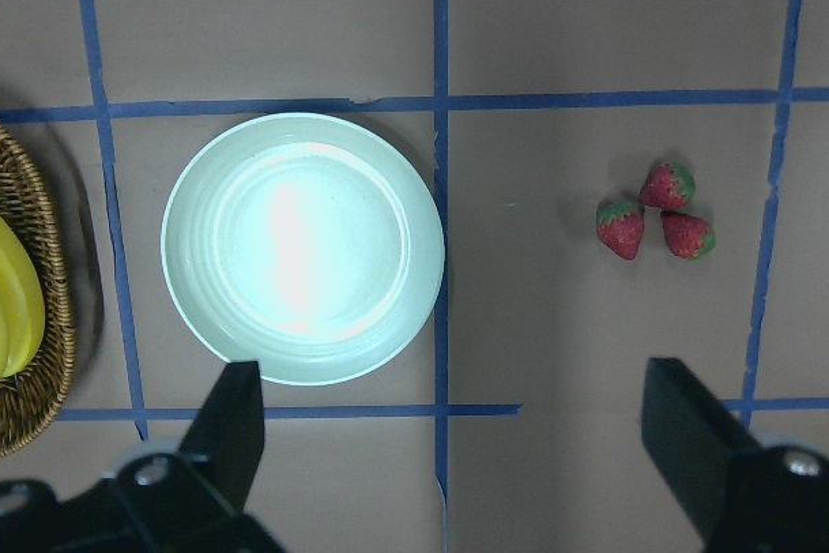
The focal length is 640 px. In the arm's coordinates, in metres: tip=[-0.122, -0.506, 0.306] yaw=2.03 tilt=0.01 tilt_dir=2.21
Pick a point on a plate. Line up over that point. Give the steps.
Plate: pixel (302, 233)
Spot straight below the gripper: (426, 195)
Gap right in the image ≈ -0.090 m
Gap up in the image ≈ -0.029 m
Image right, in the arm's axes = (cos(yaw), sin(yaw)) = (cos(2.03), sin(2.03)) = (-0.443, 0.896)
Image up, in the arm's axes = (-sin(yaw), cos(yaw)) = (-0.896, -0.443)
Move = gap right · image right + gap up · image up = -0.090 · (-0.443, 0.896) + (-0.029) · (-0.896, -0.443) = (0.066, -0.068) m
New position = tip + move = (-0.122, -0.506) + (0.066, -0.068) = (-0.056, -0.574) m
Length of the move = √(0.066² + (-0.068)²) = 0.095 m
Lined up before moving (within 0.02 m)? 0.095 ≥ 0.02, so no
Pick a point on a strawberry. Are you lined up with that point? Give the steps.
Strawberry: pixel (620, 219)
Spot straight below the gripper: (426, 195)
Gap right in the image ≈ 0.132 m
Gap up in the image ≈ -0.019 m
Image right, in the arm's axes = (cos(yaw), sin(yaw)) = (cos(2.03), sin(2.03)) = (-0.443, 0.896)
Image up, in the arm's axes = (-sin(yaw), cos(yaw)) = (-0.896, -0.443)
Move = gap right · image right + gap up · image up = 0.132 · (-0.443, 0.896) + (-0.019) · (-0.896, -0.443) = (-0.041, 0.127) m
New position = tip + move = (-0.122, -0.506) + (-0.041, 0.127) = (-0.163, -0.379) m
Length of the move = √((-0.041)² + 0.127²) = 0.133 m
Lined up (within 0.02 m)? 0.133 ≥ 0.02, so no
